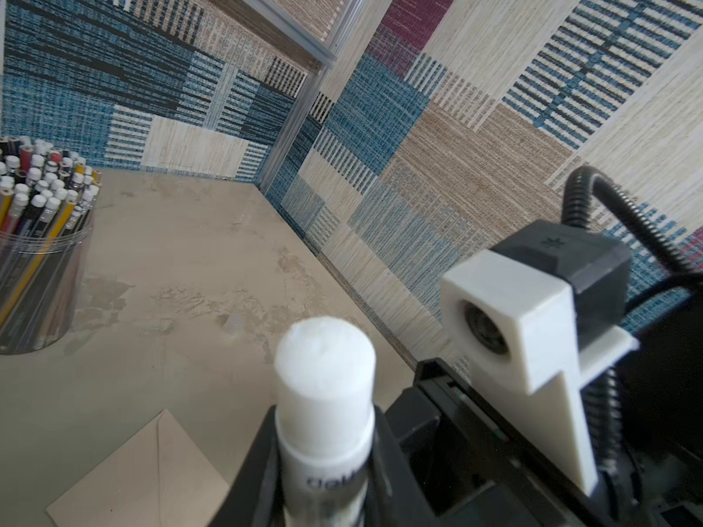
Find which of the spot at (290, 68) and the spot at (499, 310) lies farther from the camera.

the spot at (290, 68)

What's the depth to the spot at (425, 27) (millimetres)?

639 millimeters

In this image, which is closer: the spot at (587, 485) or the spot at (630, 197)?

the spot at (587, 485)

How far back from the lens is the spot at (500, 311) (millimetres)?

84 millimeters

Give the depth of the spot at (594, 424) relative to the camera. Answer in millimetres.

117 millimeters

